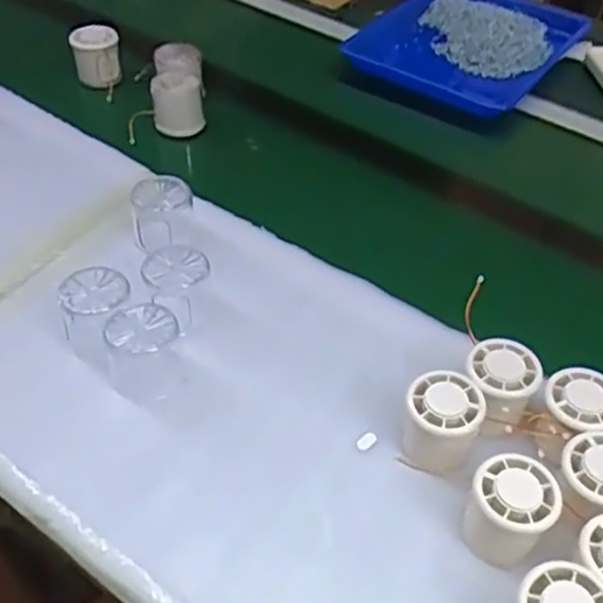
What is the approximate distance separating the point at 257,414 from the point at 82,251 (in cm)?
25.8

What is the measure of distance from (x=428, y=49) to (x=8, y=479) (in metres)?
0.82

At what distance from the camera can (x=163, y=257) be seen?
64.0 cm

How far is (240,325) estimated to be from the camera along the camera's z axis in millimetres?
657

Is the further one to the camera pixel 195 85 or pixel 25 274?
pixel 195 85

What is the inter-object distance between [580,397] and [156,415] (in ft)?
1.05

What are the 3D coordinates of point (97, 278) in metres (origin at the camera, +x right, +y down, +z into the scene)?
(-0.168, -0.019, 0.625)

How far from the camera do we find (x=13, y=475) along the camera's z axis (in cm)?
54.6

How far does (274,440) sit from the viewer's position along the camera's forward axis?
589 millimetres

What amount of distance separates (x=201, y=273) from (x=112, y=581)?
9.82 inches

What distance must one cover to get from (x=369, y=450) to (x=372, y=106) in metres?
0.67

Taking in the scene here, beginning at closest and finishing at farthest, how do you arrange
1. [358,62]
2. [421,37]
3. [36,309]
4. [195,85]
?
[36,309]
[195,85]
[358,62]
[421,37]

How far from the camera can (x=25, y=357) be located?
646 millimetres

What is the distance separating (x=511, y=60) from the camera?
1.03 metres

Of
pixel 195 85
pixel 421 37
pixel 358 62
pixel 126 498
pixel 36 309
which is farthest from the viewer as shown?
pixel 421 37

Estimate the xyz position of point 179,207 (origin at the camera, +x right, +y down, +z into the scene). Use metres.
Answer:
(-0.114, -0.088, 0.703)

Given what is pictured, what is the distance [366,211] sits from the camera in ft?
3.20

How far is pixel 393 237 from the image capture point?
0.98 m

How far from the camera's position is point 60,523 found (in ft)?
1.71

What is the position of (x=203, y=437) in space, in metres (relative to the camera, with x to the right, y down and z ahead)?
(-0.076, 0.106, 0.584)

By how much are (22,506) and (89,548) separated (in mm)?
63

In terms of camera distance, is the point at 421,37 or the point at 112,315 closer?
the point at 112,315

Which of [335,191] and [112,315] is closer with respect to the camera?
[112,315]
